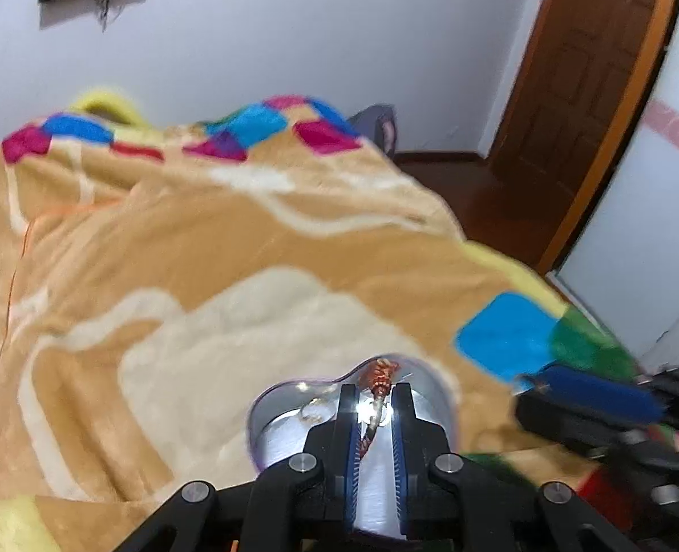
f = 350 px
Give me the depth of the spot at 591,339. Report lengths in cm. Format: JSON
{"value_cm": 25}

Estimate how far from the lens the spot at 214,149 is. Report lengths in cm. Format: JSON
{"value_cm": 60}

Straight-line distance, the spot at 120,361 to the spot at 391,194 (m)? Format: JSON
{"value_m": 0.45}

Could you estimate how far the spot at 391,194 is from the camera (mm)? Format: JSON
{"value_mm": 542}

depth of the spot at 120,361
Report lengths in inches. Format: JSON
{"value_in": 7}

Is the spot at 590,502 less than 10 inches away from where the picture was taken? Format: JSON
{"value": true}

